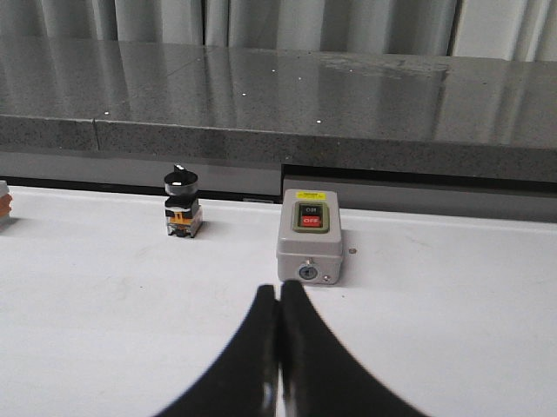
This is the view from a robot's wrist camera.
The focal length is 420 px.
<question>What's the distance to the spot at (521, 166) from the camera position? I need it in cm. Use a full sentence.</question>
<answer>Relative to the camera, the spot at (521, 166) sits at a depth of 45 centimetres.</answer>
<question>Figure out whether the spot at (76, 244) or the spot at (375, 403) is nearer the camera. Use a full sentence.</question>
<answer>Looking at the spot at (375, 403) and the spot at (76, 244), the camera sits closer to the spot at (375, 403).</answer>
<question>Are the camera and the spot at (238, 286) less than 20 centimetres apart? Answer yes or no.</question>
<answer>no</answer>
<question>How far away from the viewer does the spot at (413, 199) sit? I need it in cm. Use a full sentence.</question>
<answer>Looking through the camera, the spot at (413, 199) is about 49 centimetres away.</answer>
<question>I want to know how far the spot at (521, 166) is from the spot at (318, 392). I need it in cm. Use a full sentence.</question>
<answer>distance from the spot at (521, 166) to the spot at (318, 392) is roughly 46 centimetres</answer>
<question>What's the distance to the spot at (470, 19) from the camera position? I need it in cm. Tell me briefly.</question>
<answer>The depth at the spot at (470, 19) is 96 centimetres.</answer>
<question>What's the length of the vector from the spot at (238, 286) to the spot at (375, 403)? I need it in cm. Use a full sentence.</question>
<answer>Going straight from the spot at (238, 286) to the spot at (375, 403) covers 32 centimetres.</answer>
<question>What depth does the camera see the spot at (318, 392) at? I need it in cm. Use a full sentence.</question>
<answer>The spot at (318, 392) lies at roughly 7 centimetres from the camera.</answer>
